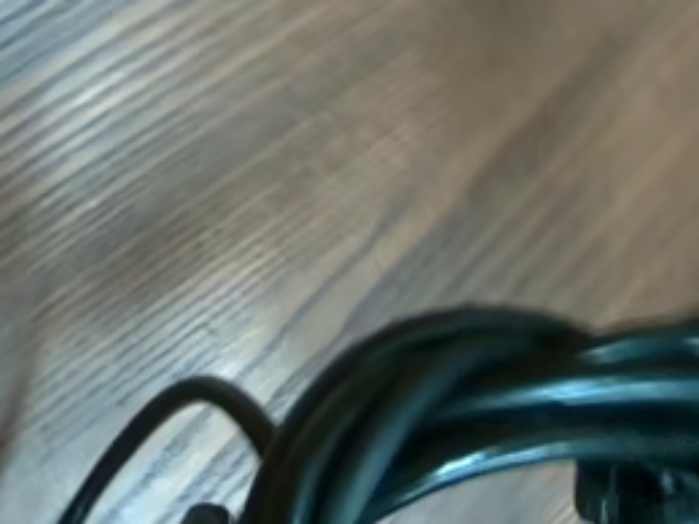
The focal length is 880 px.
* **point [592, 6] distance from lens:** 25.4 centimeters.
* **point [485, 173] → point [396, 369] length:** 16.2 centimeters.
* **point [22, 407] ↔ point [332, 444] distance:** 13.6 centimeters.
* **point [100, 25] vs point [332, 444] farther:** Point [100, 25].
* **point [396, 369]/point [22, 407] closer to camera:** Point [396, 369].
* **point [485, 173] distance to camera:** 24.7 centimeters.
* **point [401, 227] z-depth:** 23.8 centimeters.
